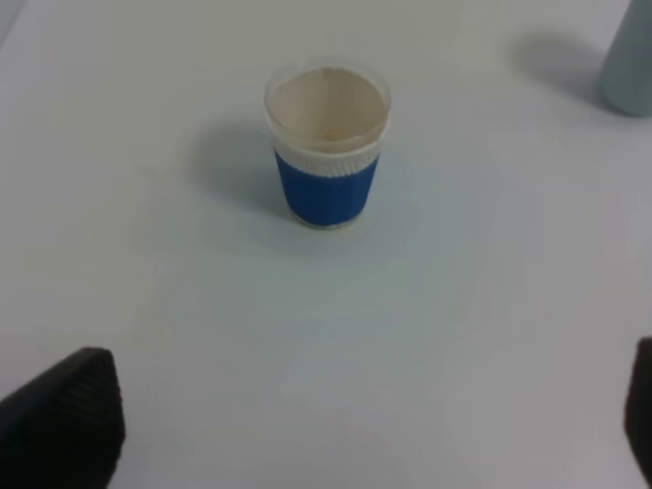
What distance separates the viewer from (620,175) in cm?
45.6

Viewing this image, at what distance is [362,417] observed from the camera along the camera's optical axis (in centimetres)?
34.3

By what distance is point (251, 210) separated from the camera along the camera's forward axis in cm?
43.5

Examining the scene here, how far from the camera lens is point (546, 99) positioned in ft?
1.66

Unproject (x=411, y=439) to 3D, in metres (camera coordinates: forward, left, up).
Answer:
(0.336, -0.046, -0.107)

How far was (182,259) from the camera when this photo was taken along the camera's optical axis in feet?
1.34

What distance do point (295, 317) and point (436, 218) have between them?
0.12 metres

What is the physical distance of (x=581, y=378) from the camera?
0.36 metres

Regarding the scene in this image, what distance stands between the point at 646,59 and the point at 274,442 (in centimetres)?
36.5

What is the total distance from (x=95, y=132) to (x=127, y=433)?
24.5cm

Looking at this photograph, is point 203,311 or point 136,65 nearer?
point 203,311

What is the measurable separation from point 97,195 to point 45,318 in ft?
0.33

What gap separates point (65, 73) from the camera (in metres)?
0.52

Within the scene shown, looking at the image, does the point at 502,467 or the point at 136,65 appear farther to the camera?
the point at 136,65

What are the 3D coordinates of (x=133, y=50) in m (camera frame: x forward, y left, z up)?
(0.540, 0.165, 0.164)

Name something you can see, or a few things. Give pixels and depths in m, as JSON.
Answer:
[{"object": "blue-sleeved cup", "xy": [328, 146], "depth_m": 0.343}]

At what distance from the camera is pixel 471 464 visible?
328 mm

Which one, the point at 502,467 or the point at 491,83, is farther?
the point at 491,83
